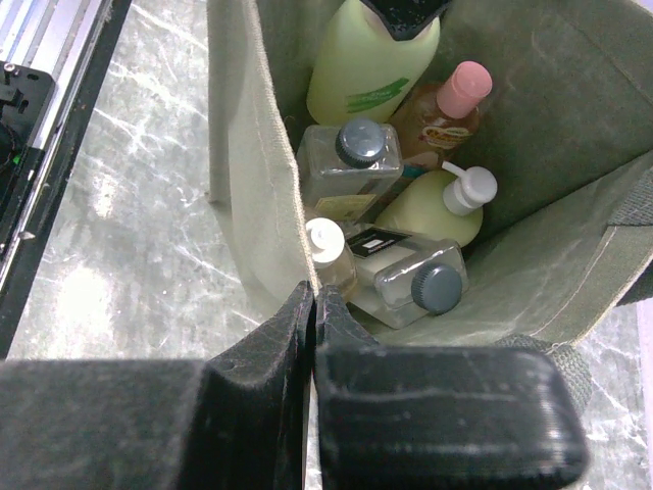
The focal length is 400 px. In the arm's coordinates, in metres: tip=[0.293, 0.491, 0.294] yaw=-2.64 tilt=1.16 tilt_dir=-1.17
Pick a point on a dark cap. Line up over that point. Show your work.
Dark cap: pixel (436, 288)
Going straight down, the gripper lands at: (267, 329)
Gap right in the image ≈ 0.101 m
Gap up in the image ≈ 0.021 m
Image right, in the arm's axes = (cos(yaw), sin(yaw)) = (cos(-2.64), sin(-2.64)) = (-0.877, -0.481)
Image up, in the arm's axes = (-sin(yaw), cos(yaw)) = (0.481, -0.877)
Move = gap right × image right + gap up × image up = 0.101 × (-0.877, -0.481) + 0.021 × (0.481, -0.877) = (-0.078, -0.067) m
Goal = tip + move = (0.293, 0.491) + (-0.078, -0.067) = (0.215, 0.424) m
Length of the move = √((-0.078)² + (-0.067)²) = 0.103 m
Lined up before the move (within 0.02 m)? 0.103 ≥ 0.02, so no
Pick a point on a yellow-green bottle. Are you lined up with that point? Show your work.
Yellow-green bottle: pixel (380, 45)
Going straight down, the gripper lands at: (267, 329)
Gap right in the image ≈ 0.043 m
Gap up in the image ≈ 0.161 m
Image right, in the arm's axes = (cos(yaw), sin(yaw)) = (cos(-2.64), sin(-2.64)) = (-0.877, -0.481)
Image up, in the arm's axes = (-sin(yaw), cos(yaw)) = (0.481, -0.877)
Move = gap right × image right + gap up × image up = 0.043 × (-0.877, -0.481) + 0.161 × (0.481, -0.877) = (0.040, -0.162) m
Goal = tip + move = (0.293, 0.491) + (0.040, -0.162) = (0.333, 0.329) m
Length of the move = √(0.040² + (-0.162)²) = 0.167 m
Lined up (within 0.02 m)? 0.167 ≥ 0.02, so no
